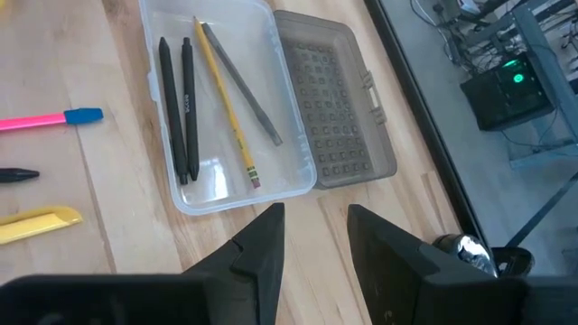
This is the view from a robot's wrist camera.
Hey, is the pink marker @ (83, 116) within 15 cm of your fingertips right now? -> No
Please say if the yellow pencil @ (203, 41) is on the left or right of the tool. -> Left
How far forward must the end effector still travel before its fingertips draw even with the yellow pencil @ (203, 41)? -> 228 mm
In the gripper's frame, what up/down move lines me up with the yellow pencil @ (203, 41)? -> Up 69 mm
